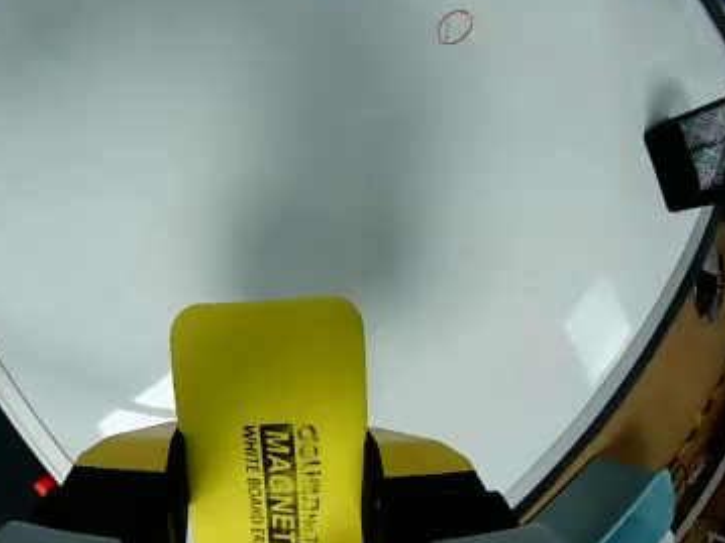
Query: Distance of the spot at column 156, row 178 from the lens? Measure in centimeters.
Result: Roughly 19.0 centimetres
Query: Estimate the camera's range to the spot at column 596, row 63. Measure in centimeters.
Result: Roughly 28.3 centimetres
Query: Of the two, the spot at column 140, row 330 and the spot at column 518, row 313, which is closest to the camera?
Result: The spot at column 140, row 330
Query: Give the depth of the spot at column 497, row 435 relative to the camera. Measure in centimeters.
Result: Roughly 24.1 centimetres
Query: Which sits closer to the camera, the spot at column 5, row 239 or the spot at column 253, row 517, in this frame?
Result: The spot at column 253, row 517
